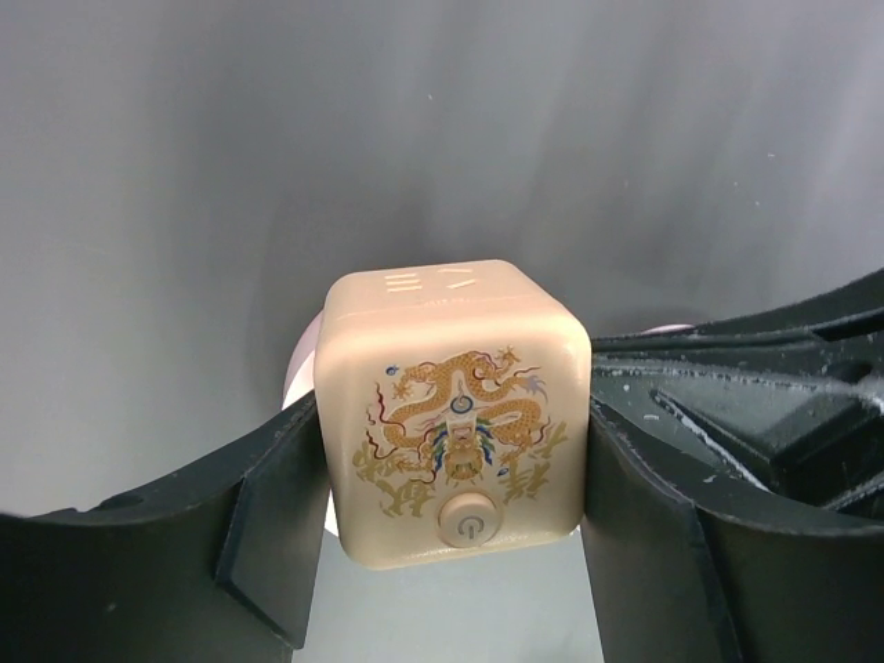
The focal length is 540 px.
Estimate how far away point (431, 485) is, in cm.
11.6
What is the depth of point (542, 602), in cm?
25.3
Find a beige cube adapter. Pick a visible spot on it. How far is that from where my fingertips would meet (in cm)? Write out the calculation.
Where the fingertips would meet: pixel (452, 402), depth ≈ 14.9 cm
Beige cube adapter: pixel (452, 366), depth ≈ 10.9 cm
Ahead = object depth - fingertip depth = 10.9 - 14.9 = -4.0 cm
Right of the fingertips ≈ 0.0 cm
Down from the fingertips ≈ -1.2 cm
Straight-line distance = √(ahead² + right² + down²) = √((-4.0)² + 0.0² + (-1.2)²) = 4.2 cm
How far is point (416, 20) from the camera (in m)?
0.186
